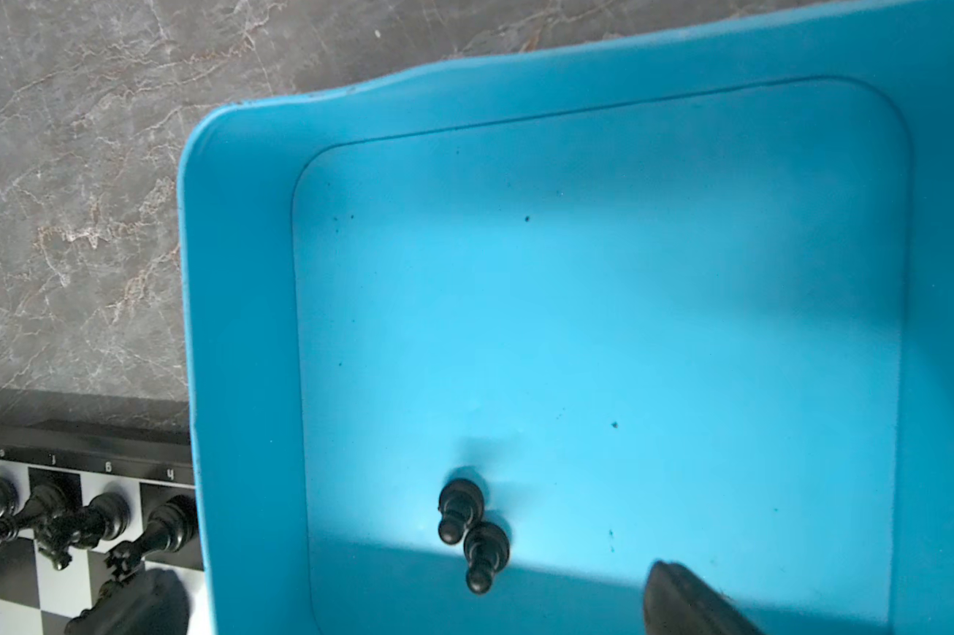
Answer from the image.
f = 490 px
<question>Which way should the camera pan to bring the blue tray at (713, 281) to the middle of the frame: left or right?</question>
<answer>right</answer>
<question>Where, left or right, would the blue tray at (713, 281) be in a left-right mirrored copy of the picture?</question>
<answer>left</answer>
